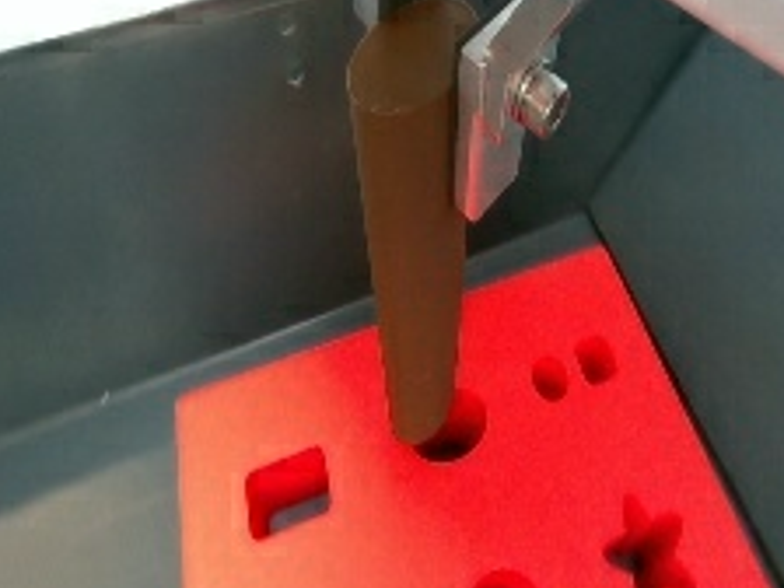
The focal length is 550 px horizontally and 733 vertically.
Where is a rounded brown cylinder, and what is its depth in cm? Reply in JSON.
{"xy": [404, 75], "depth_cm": 12.7}
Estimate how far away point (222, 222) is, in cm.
28.7
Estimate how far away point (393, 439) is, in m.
0.250
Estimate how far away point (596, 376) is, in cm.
28.1
